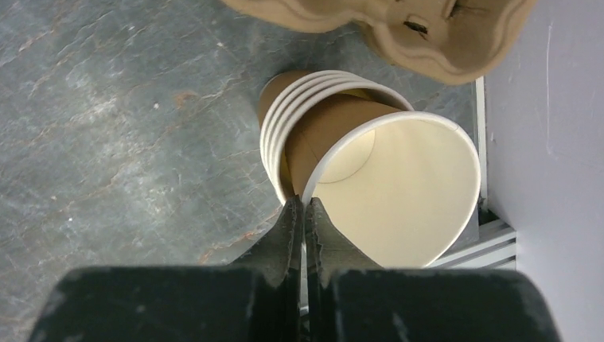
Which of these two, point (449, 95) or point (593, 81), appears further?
point (449, 95)

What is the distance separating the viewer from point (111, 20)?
0.252m

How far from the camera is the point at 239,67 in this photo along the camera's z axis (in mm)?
282

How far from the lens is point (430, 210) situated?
18.3 cm

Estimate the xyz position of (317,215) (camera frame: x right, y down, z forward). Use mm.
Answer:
(5, 15, 118)

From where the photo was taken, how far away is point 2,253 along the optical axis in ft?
1.027

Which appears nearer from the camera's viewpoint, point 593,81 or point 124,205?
point 593,81

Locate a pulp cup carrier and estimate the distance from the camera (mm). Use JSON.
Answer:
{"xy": [386, 14], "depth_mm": 213}

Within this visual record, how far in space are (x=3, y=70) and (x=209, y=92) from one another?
14.6 cm

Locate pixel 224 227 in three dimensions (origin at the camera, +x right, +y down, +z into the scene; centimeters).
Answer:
(-7.6, 5.5, 34.2)

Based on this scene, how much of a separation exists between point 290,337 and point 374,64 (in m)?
0.276

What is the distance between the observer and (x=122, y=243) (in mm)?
330

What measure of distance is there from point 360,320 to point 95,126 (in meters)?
0.309

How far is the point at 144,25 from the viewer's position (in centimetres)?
25.8

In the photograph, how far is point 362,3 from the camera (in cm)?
20.7

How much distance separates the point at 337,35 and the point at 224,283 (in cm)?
28.3

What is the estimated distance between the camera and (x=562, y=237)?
342mm

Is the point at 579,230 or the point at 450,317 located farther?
the point at 579,230
